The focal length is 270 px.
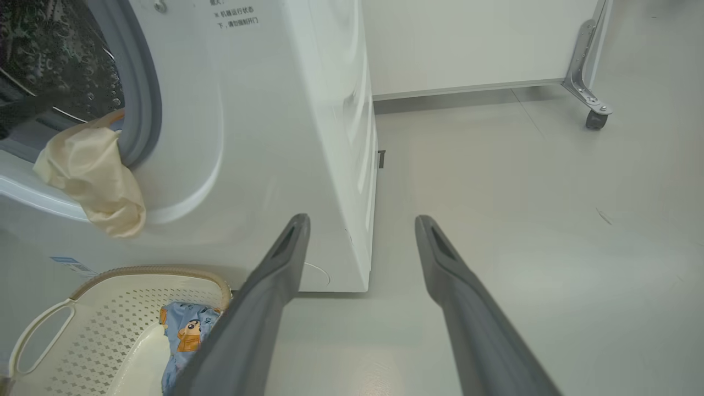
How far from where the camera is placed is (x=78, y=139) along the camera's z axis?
25.8cm

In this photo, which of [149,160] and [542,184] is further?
[542,184]

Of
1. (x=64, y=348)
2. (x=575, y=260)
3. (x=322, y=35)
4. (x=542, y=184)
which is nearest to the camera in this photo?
(x=322, y=35)

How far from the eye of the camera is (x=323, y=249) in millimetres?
350

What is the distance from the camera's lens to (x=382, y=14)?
0.65 meters

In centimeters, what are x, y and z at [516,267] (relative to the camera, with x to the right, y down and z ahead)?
(27.8, 11.9, 45.1)

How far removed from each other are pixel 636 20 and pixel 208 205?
197.6cm

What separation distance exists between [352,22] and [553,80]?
669 mm

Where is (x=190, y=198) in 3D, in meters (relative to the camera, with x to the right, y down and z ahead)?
(-0.183, 0.003, 0.310)

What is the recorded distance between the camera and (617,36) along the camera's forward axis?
3.611 feet

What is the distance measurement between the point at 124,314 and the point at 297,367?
0.30 metres

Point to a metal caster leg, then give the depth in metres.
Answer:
(593,119), 0.665 metres

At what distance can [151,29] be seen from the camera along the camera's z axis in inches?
7.66

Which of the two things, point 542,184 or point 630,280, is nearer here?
point 630,280

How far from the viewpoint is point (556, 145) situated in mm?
651

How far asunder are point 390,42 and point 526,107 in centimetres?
44.8

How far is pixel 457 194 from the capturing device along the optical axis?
589 mm

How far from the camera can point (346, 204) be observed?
1.016 feet
